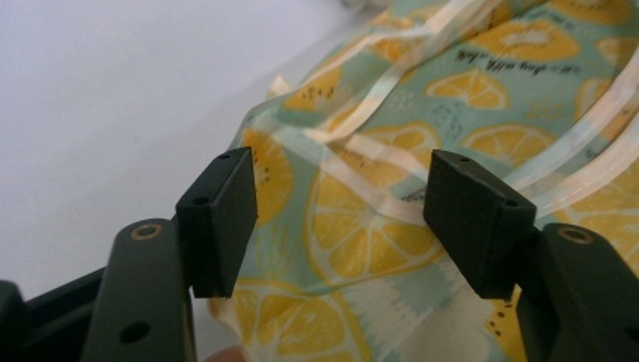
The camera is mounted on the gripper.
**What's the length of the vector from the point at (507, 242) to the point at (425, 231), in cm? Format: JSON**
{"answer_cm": 3.8}

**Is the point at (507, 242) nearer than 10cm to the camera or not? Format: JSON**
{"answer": true}

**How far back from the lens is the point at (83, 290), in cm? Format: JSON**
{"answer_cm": 6.6}

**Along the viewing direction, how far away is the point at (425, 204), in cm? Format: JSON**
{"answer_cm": 11.0}

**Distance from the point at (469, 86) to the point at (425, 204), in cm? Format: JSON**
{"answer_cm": 7.1}

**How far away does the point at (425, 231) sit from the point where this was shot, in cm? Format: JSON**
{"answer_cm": 11.2}

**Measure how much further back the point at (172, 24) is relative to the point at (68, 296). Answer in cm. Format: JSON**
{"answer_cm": 9.8}

